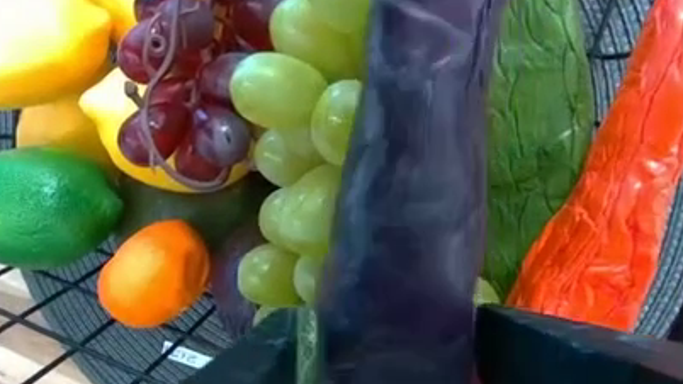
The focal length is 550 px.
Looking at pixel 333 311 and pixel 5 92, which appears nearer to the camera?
pixel 333 311

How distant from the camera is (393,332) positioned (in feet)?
0.305

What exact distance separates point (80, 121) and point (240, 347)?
18.4 cm

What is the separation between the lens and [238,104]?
0.455ft

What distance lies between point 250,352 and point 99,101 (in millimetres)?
149

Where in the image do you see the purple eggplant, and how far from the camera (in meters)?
(422,182), 0.093 meters

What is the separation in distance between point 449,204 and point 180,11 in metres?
0.105

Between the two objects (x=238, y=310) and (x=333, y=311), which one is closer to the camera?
(x=333, y=311)

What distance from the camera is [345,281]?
9.5cm

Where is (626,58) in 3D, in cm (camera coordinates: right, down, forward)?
(11.2, -5.2, 22.0)

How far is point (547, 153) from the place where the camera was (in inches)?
5.80

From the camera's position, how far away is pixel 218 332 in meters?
0.291

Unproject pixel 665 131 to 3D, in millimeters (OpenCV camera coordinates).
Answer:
(73, -13, 125)

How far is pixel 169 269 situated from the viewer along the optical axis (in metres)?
0.196

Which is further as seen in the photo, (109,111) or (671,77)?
(109,111)

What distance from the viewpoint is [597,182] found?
0.130 meters

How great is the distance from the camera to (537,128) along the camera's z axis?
14.6 cm

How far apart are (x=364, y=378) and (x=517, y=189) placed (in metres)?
0.076
